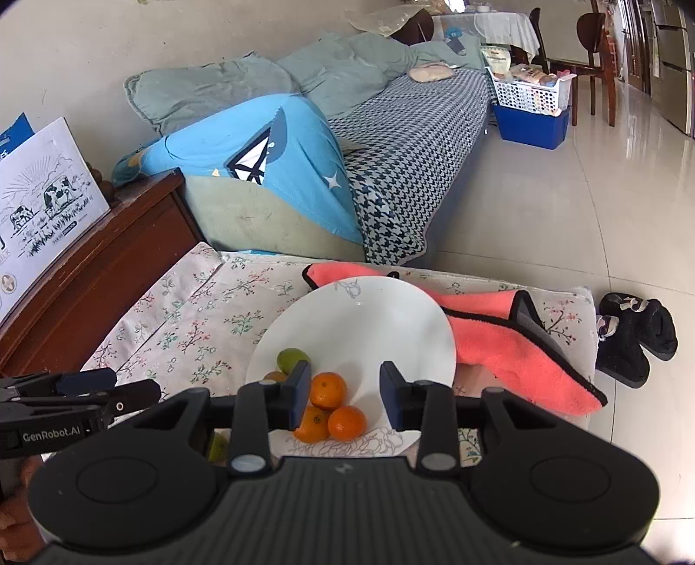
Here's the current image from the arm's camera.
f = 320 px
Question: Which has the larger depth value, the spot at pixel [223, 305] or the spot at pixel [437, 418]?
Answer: spot at pixel [223, 305]

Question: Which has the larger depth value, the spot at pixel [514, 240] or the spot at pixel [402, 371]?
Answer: spot at pixel [514, 240]

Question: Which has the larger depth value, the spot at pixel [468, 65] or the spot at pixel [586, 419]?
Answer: spot at pixel [468, 65]

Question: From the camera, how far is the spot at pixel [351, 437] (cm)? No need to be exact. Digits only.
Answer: 23

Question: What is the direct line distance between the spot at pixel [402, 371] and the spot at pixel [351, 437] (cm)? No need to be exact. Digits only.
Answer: 7

